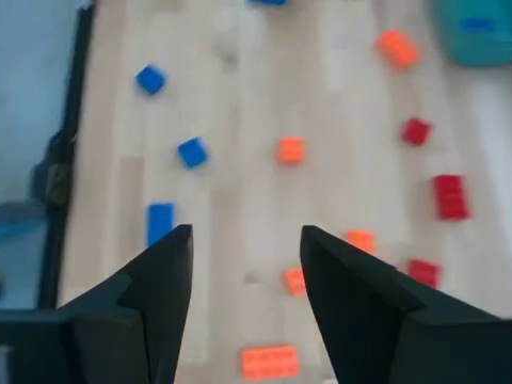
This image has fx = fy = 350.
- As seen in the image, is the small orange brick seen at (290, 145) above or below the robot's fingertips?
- In the image, the small orange brick seen at (290, 145) is above the robot's fingertips.
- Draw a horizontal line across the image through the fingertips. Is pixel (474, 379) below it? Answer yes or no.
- Yes.
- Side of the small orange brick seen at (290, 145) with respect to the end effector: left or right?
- The answer is right.
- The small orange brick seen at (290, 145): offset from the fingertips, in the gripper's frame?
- The gripper should go 104 millimetres to the right, 57 millimetres down and 391 millimetres forward.
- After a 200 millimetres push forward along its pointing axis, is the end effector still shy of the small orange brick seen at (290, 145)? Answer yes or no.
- yes
